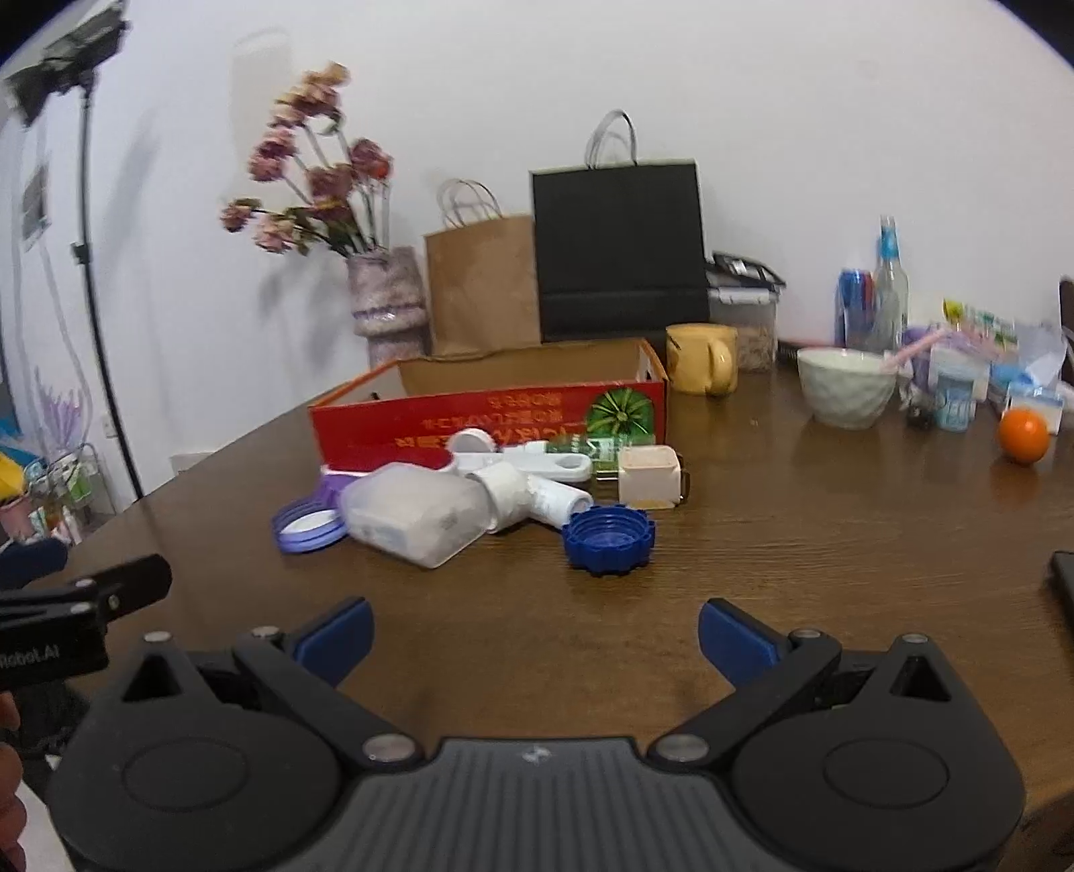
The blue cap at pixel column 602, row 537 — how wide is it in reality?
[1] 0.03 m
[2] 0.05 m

2

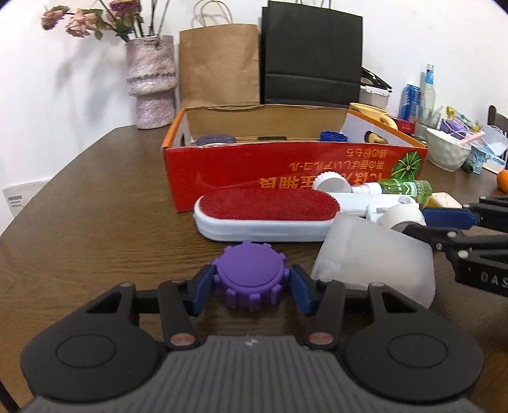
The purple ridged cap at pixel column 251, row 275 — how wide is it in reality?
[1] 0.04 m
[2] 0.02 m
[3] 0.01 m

1

